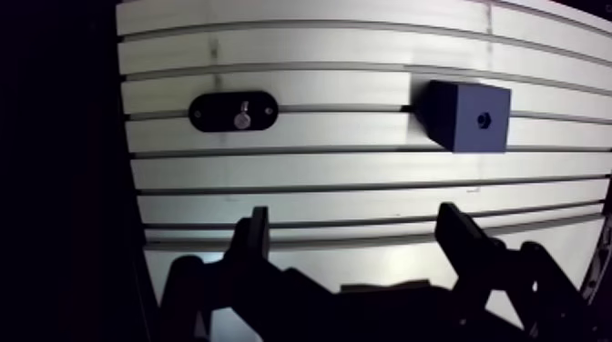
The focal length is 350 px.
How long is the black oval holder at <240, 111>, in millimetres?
That's around 104 millimetres.
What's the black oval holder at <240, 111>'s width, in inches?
I'd say 1.7 inches.
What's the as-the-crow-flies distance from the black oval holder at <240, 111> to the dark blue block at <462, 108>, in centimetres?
About 24.4 centimetres apart.
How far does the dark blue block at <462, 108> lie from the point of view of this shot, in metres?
It's 0.335 metres away.
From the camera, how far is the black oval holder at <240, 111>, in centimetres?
Estimated at 39.0 centimetres.
